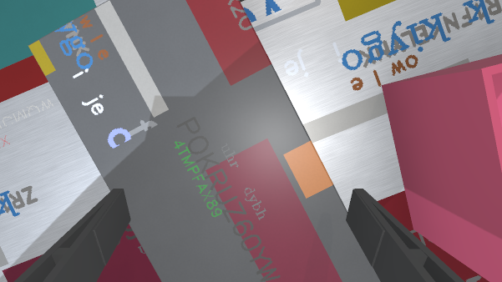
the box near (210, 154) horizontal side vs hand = left
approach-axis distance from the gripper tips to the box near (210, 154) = 0.019 metres
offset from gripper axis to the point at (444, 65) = right: 0.135 metres, then up: 0.042 metres
